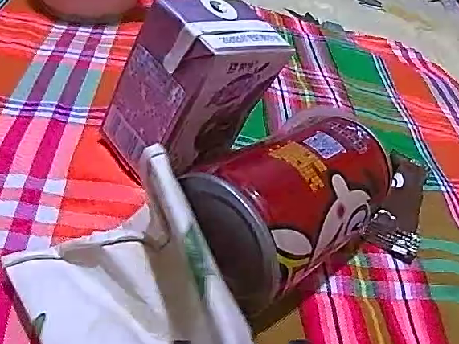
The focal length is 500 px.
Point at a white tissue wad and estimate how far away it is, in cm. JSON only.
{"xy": [108, 301], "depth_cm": 14.4}
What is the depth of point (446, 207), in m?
0.265
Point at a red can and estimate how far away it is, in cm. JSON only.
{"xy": [282, 202], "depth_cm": 14.9}
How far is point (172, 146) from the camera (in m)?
0.188
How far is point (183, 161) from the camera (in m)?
0.203
